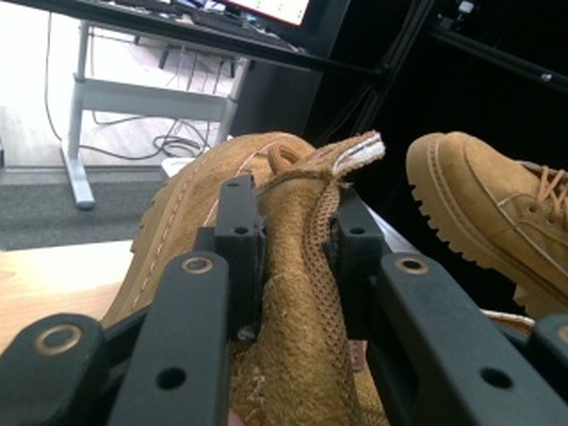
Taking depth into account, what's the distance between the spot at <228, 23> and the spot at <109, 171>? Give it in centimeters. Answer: I'd say 84.8 cm.
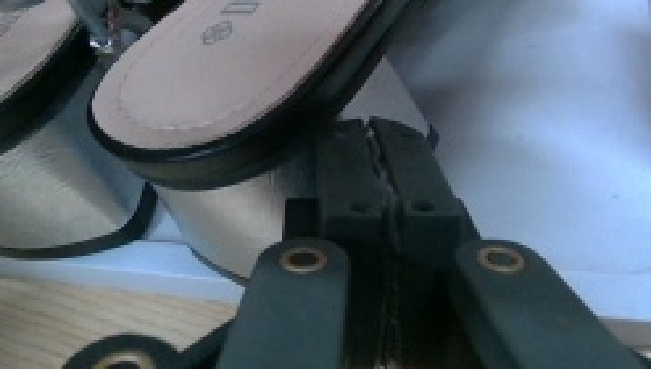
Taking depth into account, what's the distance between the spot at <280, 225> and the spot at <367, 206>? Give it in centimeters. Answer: I'd say 2.4 cm.
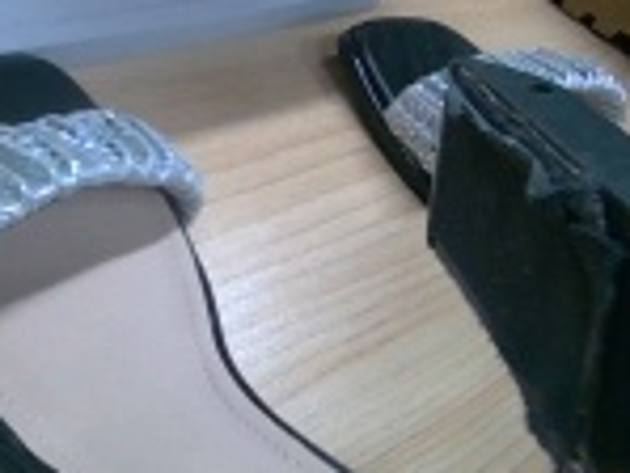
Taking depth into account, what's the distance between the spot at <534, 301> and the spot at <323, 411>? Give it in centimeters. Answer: I'd say 17.8 cm.
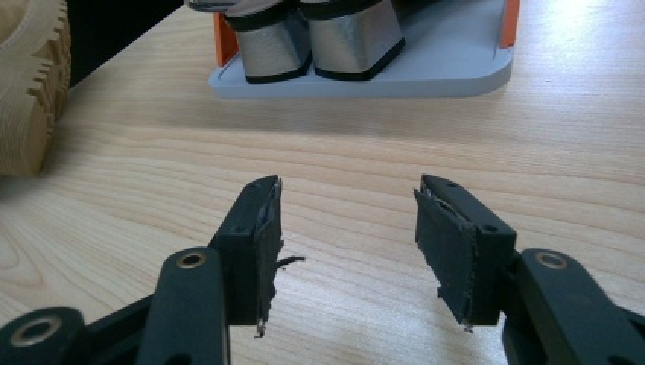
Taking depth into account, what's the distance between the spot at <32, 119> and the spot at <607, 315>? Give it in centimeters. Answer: I'd say 40.5 cm.
